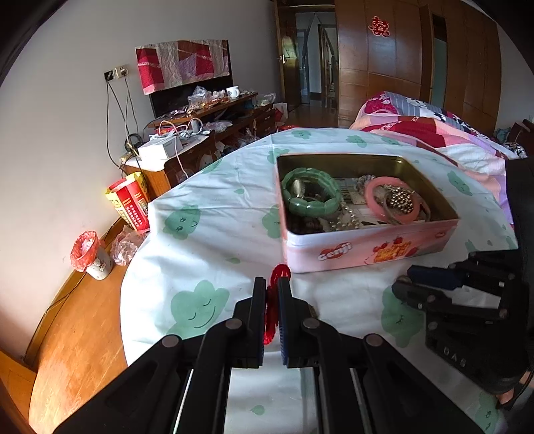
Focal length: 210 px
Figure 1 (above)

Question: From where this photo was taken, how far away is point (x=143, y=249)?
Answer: about 20 centimetres

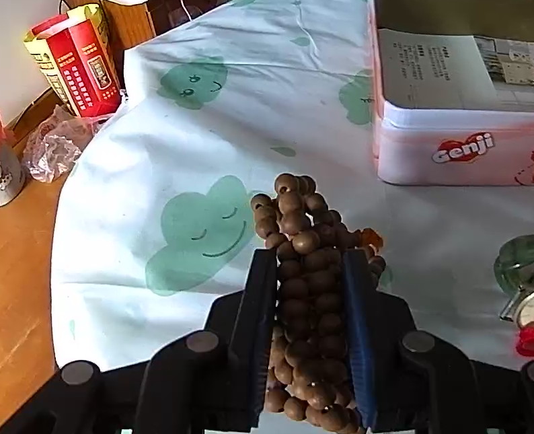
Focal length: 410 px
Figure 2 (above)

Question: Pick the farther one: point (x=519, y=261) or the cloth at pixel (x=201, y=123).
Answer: the cloth at pixel (x=201, y=123)

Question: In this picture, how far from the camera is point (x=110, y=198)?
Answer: about 21 centimetres

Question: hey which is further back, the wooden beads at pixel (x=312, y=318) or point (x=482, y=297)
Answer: point (x=482, y=297)

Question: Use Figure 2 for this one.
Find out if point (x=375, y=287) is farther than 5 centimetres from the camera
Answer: yes

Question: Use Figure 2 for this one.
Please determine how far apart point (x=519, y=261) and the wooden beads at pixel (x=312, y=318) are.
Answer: about 9 centimetres

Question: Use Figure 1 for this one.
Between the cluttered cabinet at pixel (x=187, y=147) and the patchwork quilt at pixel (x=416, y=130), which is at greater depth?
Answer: the cluttered cabinet

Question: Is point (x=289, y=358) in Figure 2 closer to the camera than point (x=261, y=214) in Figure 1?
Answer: yes

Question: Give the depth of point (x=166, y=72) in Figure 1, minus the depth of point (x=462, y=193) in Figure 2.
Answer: 72 centimetres

